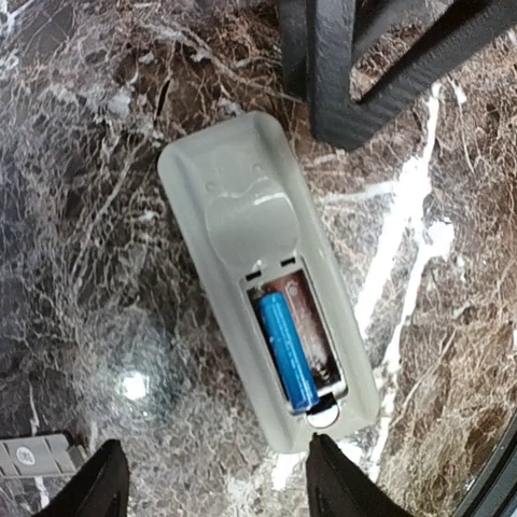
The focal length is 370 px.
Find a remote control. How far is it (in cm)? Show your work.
Location: (247, 232)
Edges: (212, 308), (334, 258)
Span in the image = √((334 - 212)² + (308 - 258)²) = 132 px
True span ≈ 4.7 cm
Depth = focal length × true span / span in the image = 370 × 4.7 / 132 = 13.2 cm
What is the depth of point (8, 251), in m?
0.154
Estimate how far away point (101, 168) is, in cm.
14.9
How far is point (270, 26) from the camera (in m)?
0.140
